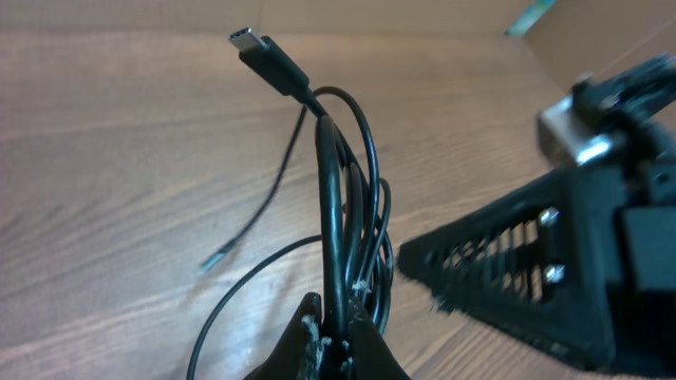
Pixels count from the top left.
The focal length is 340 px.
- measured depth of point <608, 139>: 15.8 centimetres
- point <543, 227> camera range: 12.9 centimetres
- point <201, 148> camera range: 43.4 centimetres
